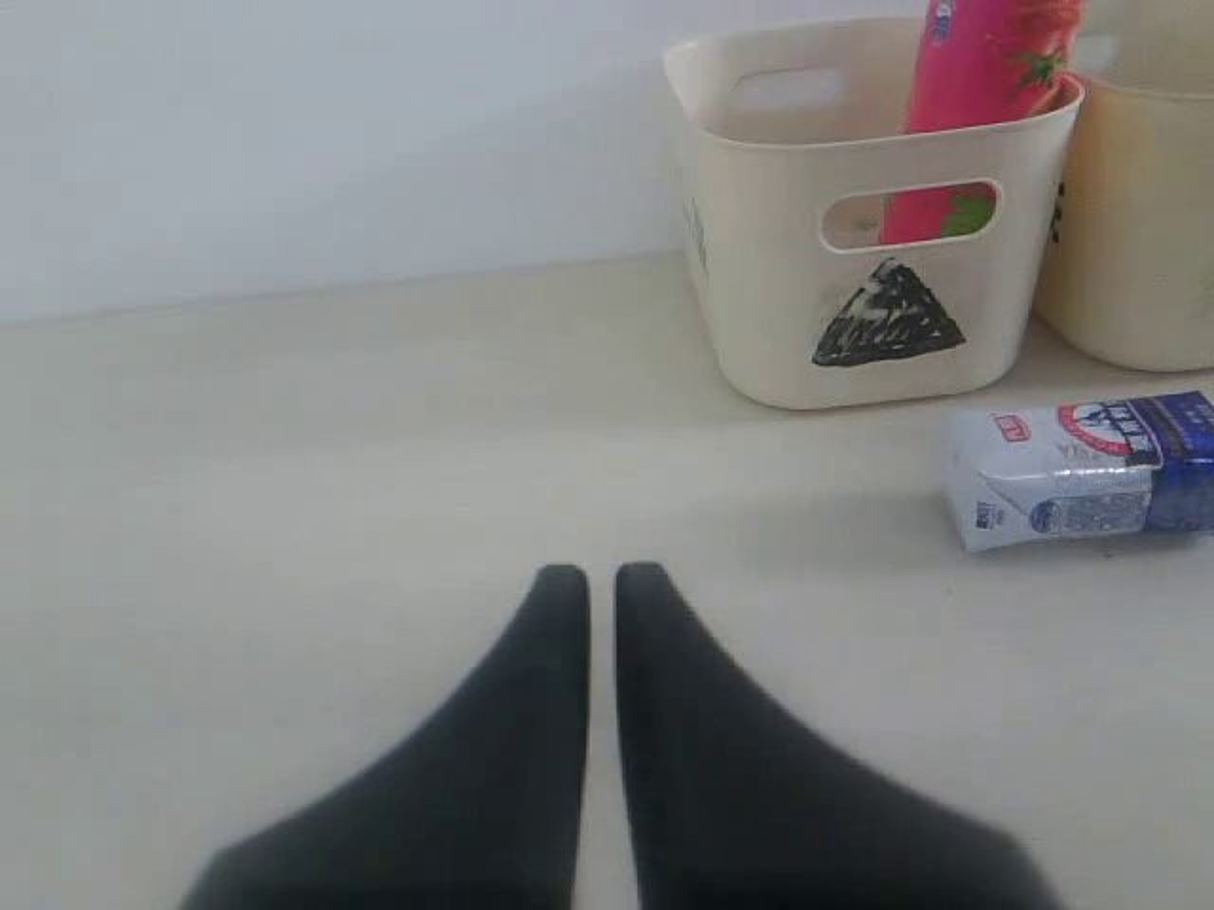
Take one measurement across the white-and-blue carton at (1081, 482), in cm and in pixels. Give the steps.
Physical size ≈ 5.2 cm
Edge pixels: (1075, 404), (1086, 536)
Size in the image = √((1086 - 1075)² + (536 - 404)²) = 132 px
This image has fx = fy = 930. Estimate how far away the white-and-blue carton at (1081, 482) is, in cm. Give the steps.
Distance = focal length × physical size / size in the image = 930 × 5.2 / 132 = 36.6 cm
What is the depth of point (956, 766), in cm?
30.6
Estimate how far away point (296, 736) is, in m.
0.345
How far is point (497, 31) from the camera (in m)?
0.605
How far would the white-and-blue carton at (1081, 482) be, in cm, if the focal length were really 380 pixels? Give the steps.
Distance = focal length × physical size / size in the image = 380 × 5.2 / 132 = 15.0 cm
